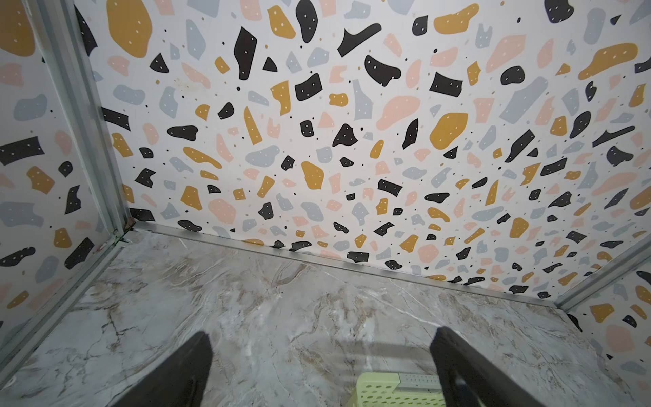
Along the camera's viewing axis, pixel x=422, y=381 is 12.3in out.
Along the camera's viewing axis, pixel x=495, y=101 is 14.9in out.
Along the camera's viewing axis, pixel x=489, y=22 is 12.5in out.
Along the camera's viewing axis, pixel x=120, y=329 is 13.0in out.
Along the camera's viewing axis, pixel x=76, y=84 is 12.6in out.
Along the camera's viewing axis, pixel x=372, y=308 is 18.8in out.
